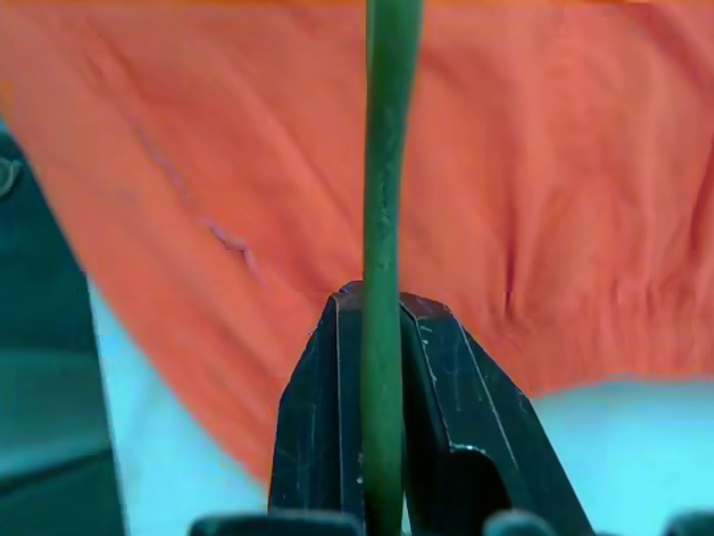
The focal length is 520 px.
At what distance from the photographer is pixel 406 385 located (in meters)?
0.070

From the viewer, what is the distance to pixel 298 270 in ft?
0.601

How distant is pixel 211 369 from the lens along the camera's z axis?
18.0 cm

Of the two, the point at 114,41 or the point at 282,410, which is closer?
the point at 282,410

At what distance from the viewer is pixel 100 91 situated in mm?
191

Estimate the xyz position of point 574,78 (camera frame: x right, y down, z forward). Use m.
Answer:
(0.085, -0.075, 0.207)

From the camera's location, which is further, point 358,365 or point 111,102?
point 111,102

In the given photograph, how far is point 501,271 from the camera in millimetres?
186

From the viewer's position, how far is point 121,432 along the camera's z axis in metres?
0.183

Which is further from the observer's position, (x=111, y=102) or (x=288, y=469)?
(x=111, y=102)

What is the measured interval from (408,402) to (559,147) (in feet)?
0.528

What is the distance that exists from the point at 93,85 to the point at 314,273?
0.109 metres

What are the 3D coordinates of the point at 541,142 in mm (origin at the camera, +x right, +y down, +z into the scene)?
(69, -47, 197)

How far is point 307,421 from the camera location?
0.063m

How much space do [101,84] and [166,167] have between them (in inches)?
1.60

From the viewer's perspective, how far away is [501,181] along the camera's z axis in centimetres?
19.3

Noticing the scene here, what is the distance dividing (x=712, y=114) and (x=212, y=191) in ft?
0.648

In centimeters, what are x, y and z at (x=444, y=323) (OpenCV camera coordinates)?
(1.2, 0.8, 7.4)

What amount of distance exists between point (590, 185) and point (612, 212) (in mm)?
13

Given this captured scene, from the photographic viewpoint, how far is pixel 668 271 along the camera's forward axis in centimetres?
19.2

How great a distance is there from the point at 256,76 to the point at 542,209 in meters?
0.117
